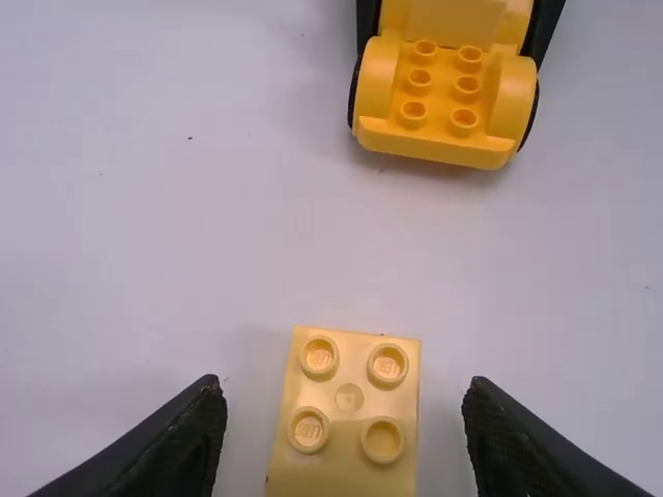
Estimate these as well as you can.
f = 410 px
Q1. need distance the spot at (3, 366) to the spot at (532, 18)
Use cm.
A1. 20.7

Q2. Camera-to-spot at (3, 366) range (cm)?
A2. 11.6

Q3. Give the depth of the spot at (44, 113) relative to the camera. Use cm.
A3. 16.5

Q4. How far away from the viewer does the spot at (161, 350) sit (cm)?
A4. 11.8

